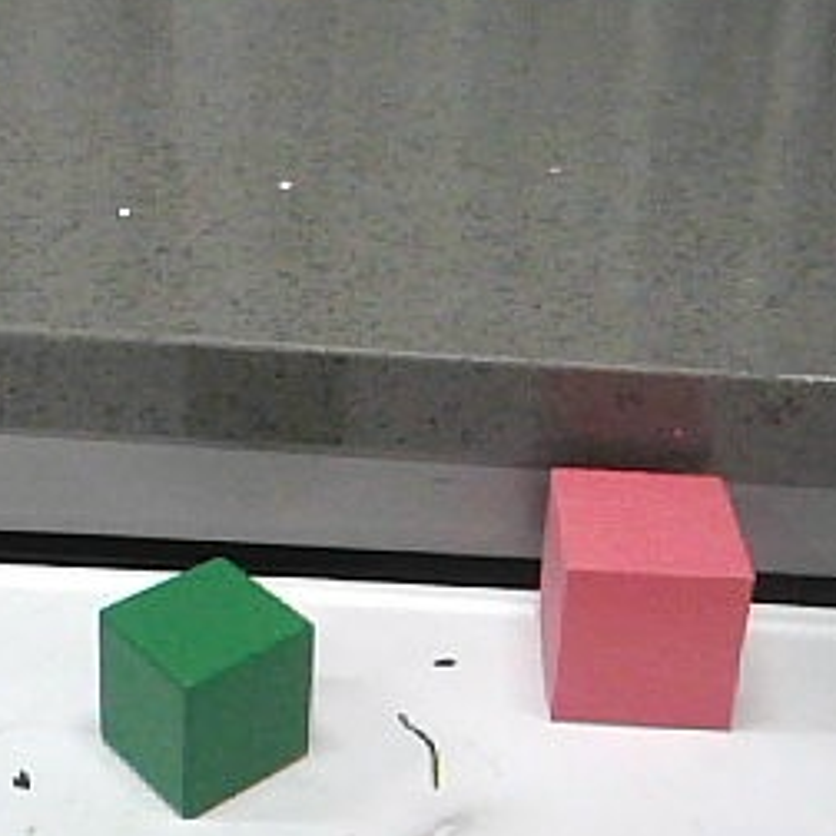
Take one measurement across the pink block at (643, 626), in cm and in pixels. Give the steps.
Actual span ≈ 8.1 cm
Endpoints: (636, 724), (656, 476)
Apparent span = √((656 − 636)² + (724 − 476)²) = 249 px
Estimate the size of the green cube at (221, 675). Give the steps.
Actual span ≈ 7.5 cm
Endpoints: (103, 735), (310, 631)
Apparent span = √((310 − 103)² + (735 − 631)²) = 232 px
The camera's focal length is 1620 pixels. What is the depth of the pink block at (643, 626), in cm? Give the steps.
Depth = focal length × actual span / apparent span = 1620 × 8.1 / 249 = 52.7 cm
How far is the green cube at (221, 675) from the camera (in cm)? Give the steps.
Depth = focal length × actual span / apparent span = 1620 × 7.5 / 232 = 52.4 cm
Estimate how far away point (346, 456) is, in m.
0.58
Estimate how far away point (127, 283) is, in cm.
60.3
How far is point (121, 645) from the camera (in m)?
0.49
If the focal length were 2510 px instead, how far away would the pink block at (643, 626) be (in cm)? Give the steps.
Depth = focal length × actual span / apparent span = 2510 × 8.1 / 249 = 81.7 cm
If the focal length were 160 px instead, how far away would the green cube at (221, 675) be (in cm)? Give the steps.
Depth = focal length × actual span / apparent span = 160 × 7.5 / 232 = 5.2 cm
